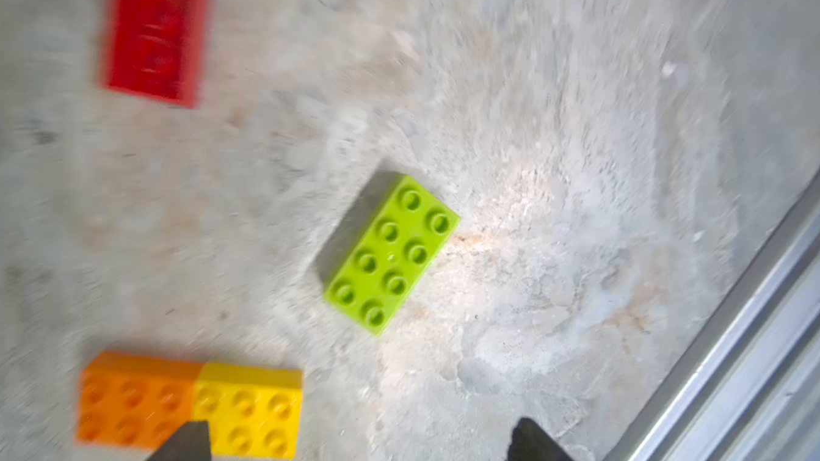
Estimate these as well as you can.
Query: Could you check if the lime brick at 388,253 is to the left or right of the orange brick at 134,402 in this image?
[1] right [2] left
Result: [1] right
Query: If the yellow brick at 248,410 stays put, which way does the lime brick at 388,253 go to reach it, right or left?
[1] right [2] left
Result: [2] left
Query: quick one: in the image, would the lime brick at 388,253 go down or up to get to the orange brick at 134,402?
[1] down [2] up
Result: [1] down
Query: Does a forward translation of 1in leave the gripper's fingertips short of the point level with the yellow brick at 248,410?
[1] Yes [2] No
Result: [1] Yes
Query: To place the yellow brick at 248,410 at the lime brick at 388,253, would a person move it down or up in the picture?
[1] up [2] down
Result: [1] up
